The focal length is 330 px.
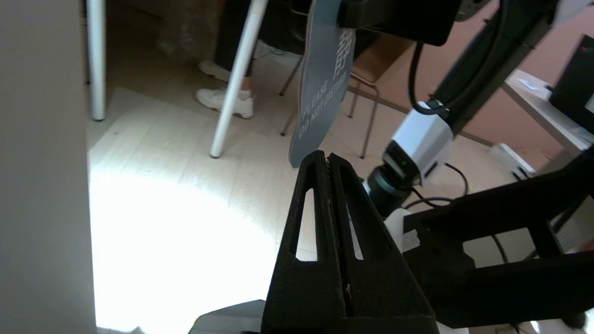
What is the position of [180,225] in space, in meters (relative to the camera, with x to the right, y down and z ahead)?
(-0.392, 0.196, 1.096)

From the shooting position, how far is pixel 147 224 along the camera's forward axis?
105.2cm

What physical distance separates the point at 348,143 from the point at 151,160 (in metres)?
1.01

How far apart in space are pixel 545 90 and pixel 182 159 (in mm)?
1349

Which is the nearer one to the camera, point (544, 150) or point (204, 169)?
point (204, 169)

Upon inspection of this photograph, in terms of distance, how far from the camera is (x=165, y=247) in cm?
102.2

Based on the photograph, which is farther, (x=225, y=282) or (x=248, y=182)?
(x=248, y=182)

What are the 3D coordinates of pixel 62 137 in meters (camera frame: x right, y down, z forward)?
(-0.259, -0.033, 0.360)

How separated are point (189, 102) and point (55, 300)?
1.16m

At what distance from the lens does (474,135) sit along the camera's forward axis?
2.60 meters

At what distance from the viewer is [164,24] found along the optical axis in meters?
1.61

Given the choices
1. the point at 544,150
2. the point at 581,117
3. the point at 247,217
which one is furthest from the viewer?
the point at 544,150

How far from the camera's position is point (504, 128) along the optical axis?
99.61 inches

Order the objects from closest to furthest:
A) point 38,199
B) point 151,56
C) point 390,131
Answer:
point 38,199 < point 151,56 < point 390,131

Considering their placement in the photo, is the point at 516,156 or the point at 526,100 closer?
the point at 526,100

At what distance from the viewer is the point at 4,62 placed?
0.869 ft

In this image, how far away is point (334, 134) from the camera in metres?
1.81

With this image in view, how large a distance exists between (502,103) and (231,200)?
217.8cm

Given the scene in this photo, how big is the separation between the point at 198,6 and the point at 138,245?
1.14 meters

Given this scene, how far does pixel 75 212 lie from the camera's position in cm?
45.0

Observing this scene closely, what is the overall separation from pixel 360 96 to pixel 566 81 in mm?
1364

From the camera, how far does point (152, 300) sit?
89.8 centimetres

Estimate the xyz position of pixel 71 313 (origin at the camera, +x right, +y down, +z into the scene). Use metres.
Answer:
(-0.408, 0.264, 0.582)
